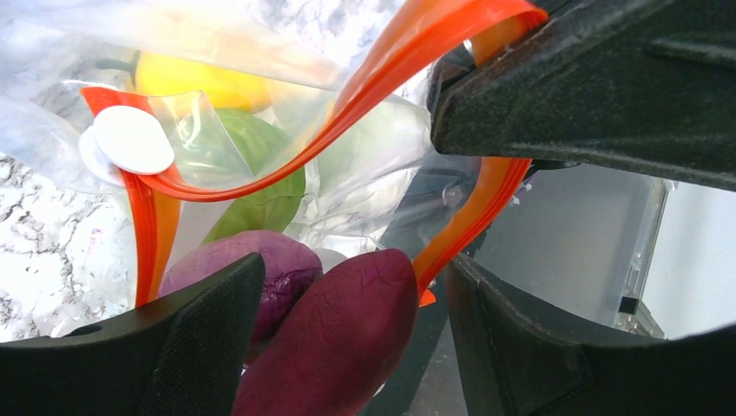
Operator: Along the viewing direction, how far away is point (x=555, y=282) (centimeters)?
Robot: Estimated at 54.8 cm.
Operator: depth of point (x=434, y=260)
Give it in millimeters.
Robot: Around 136 mm.
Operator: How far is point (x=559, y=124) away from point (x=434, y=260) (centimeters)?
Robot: About 7.7 cm apart.
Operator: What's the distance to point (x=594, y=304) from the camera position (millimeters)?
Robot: 620 mm, roughly.
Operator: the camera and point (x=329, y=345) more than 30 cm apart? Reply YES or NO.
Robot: NO
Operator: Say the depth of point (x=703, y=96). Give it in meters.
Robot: Looks like 0.066 m.
